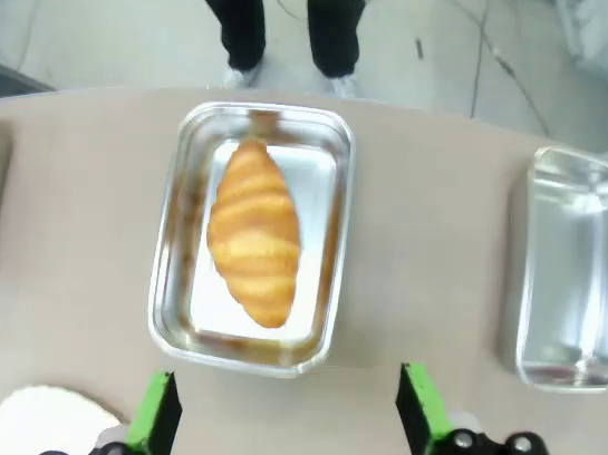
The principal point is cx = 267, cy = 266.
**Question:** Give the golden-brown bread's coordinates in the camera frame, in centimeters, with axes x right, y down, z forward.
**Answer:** (-1.0, -2.6, 27.1)

